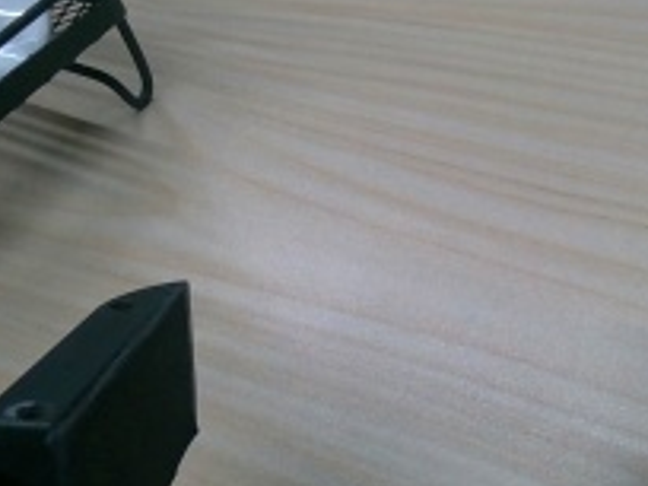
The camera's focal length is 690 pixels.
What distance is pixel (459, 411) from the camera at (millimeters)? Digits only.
122
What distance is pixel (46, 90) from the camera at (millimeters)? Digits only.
208
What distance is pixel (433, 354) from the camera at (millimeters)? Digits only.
130
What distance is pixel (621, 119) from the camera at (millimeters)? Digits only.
159
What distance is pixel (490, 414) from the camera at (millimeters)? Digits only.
121
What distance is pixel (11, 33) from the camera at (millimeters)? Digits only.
160
